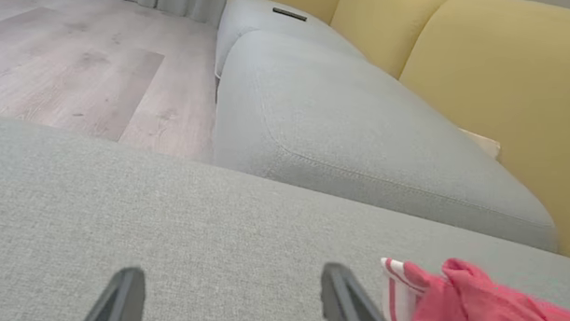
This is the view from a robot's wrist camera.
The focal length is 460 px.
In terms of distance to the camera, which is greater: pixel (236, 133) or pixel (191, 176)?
pixel (236, 133)

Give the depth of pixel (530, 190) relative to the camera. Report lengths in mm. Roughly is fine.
978 millimeters

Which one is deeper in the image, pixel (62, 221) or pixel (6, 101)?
pixel (6, 101)

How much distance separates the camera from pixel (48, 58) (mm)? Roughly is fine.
1760 millimeters

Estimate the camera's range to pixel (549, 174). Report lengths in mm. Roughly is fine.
953 millimeters

